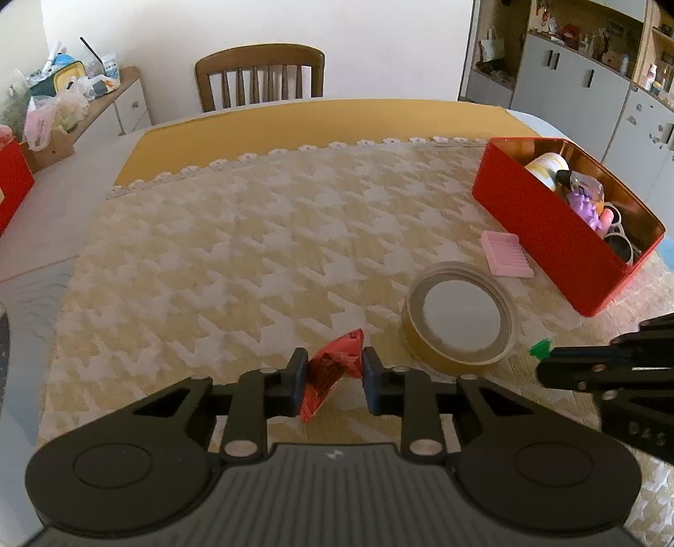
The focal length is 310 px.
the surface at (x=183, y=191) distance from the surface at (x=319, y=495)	319 millimetres.
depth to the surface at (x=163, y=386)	167 millimetres.
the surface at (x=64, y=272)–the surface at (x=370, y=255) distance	293 millimetres.
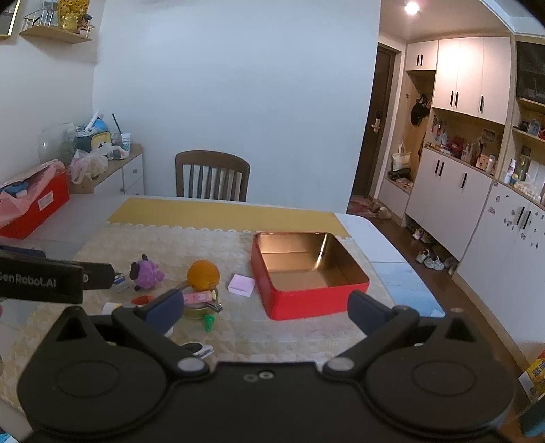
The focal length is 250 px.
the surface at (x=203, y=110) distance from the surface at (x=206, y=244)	963 millimetres.
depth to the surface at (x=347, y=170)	1489 millimetres.
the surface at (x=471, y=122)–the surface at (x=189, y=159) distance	2562 millimetres.
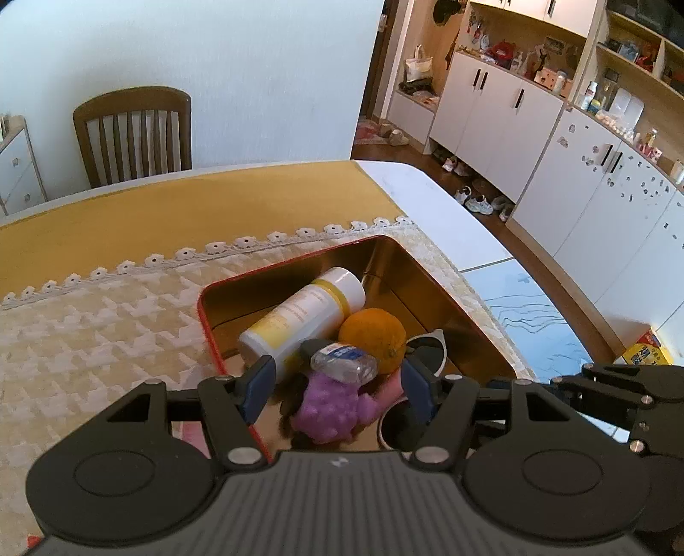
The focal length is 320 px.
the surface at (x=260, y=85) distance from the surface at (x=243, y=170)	718 millimetres.
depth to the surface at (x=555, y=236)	1618 millimetres.
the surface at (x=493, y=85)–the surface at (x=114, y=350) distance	2368 millimetres.
